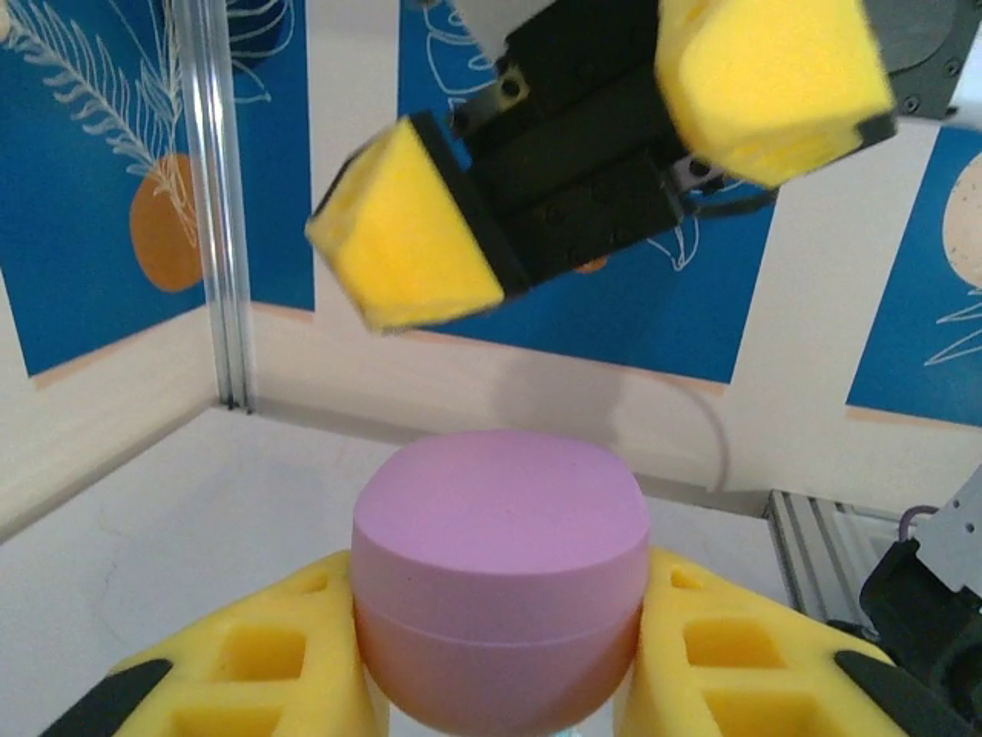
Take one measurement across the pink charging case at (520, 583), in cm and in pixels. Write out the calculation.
Actual size ≈ 3.6 cm
Edge pixels: (350, 583), (646, 583)
Size in pixels = 646 - 350 = 296 px
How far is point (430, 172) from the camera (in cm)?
16.5
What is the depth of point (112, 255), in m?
0.643
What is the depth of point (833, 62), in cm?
8.9
